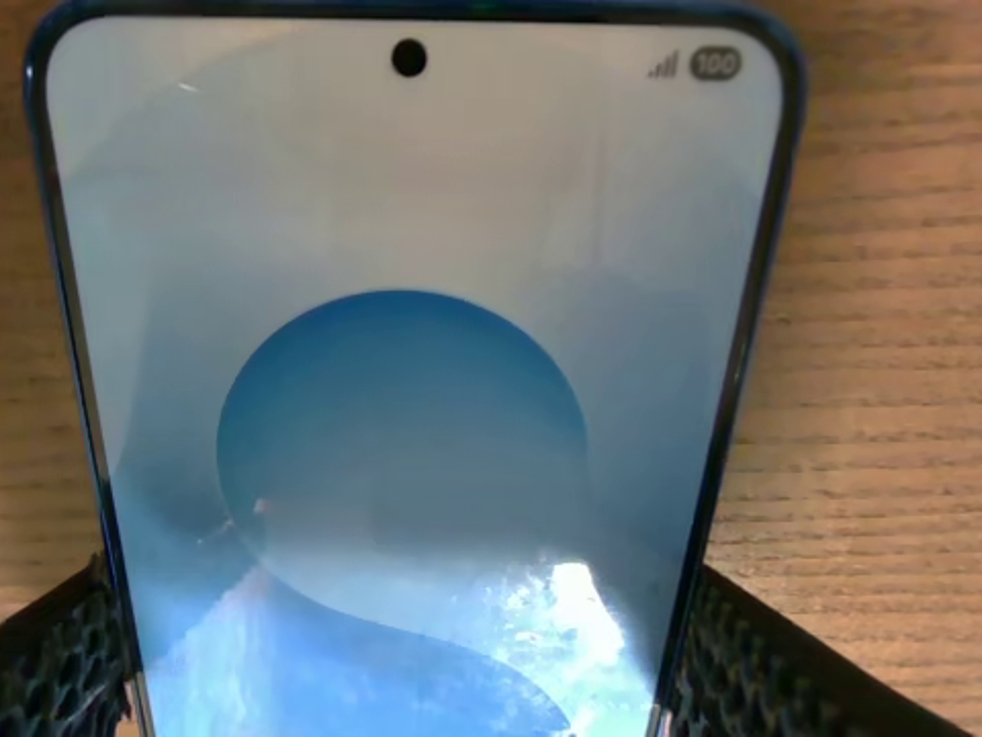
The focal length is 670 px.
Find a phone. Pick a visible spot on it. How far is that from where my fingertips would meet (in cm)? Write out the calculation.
Where the fingertips would meet: at (397, 604), depth ~ 9.5 cm
Phone: at (414, 213), depth ~ 6.7 cm
Forward = object depth - fingertip depth = 6.7 - 9.5 = -2.8 cm
Right of the fingertips ~ 0.2 cm
Down from the fingertips ~ -4.9 cm
Distance = sqrt(forward**2 + right**2 + down**2) = sqrt((-2.8)**2 + 0.2**2 + (-4.9)**2) = 5.6 cm
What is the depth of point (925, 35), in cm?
6.8
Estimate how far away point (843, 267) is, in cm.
7.7
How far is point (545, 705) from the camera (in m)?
0.092
